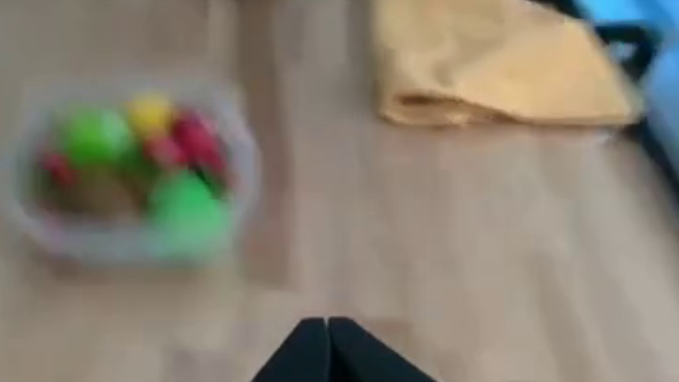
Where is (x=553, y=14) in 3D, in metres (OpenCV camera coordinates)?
(0.226, -0.187, 0.694)

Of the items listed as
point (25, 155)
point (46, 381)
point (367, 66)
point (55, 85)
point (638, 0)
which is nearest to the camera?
point (46, 381)

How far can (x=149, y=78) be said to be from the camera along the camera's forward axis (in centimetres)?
53.9

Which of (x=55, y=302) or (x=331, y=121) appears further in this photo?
(x=331, y=121)

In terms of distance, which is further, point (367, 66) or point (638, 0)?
point (638, 0)

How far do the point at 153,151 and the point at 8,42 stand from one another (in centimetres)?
24.3

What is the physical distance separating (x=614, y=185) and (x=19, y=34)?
55.4 centimetres

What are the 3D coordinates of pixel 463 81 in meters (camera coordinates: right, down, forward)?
(0.109, -0.097, 0.570)

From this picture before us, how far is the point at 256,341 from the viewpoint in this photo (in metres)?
0.376

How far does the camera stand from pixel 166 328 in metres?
0.368

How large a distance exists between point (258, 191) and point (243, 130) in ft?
0.225

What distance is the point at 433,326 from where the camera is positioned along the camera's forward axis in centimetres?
41.4

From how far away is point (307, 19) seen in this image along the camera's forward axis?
0.662m

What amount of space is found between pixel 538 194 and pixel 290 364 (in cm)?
48.5

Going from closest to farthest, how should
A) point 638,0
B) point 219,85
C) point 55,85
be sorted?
point 55,85
point 219,85
point 638,0

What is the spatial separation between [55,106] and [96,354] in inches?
9.39

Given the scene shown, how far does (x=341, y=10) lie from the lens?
68.9cm

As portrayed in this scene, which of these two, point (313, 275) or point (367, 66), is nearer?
point (313, 275)

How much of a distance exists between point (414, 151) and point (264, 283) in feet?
0.658

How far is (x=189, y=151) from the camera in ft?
1.367

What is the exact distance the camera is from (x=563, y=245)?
49.7 cm

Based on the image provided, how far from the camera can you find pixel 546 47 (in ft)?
2.065

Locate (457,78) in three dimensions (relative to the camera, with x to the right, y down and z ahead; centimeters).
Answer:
(10.4, -10.0, 57.2)
